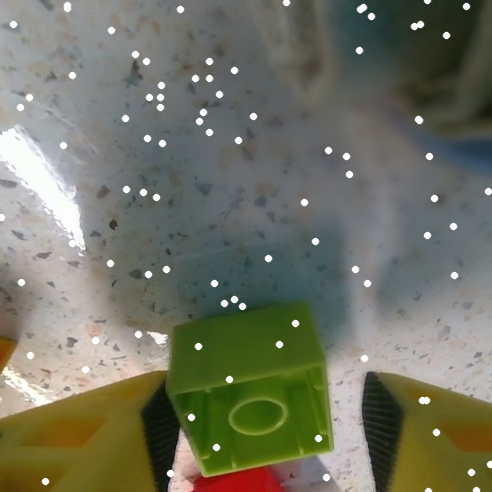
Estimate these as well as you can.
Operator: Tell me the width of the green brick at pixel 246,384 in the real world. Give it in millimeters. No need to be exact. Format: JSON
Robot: {"result_mm": 31}
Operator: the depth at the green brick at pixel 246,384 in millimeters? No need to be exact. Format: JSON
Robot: {"result_mm": 85}
